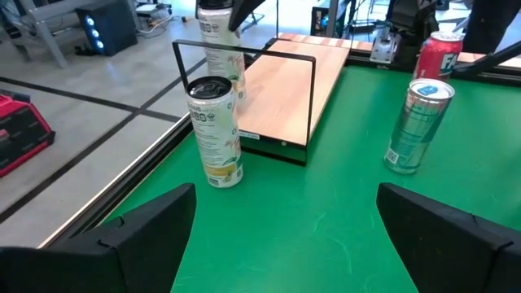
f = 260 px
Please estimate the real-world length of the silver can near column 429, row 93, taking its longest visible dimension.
roughly 140 millimeters

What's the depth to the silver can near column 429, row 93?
roughly 330 millimeters

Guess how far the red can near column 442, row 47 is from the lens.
roughly 484 millimeters

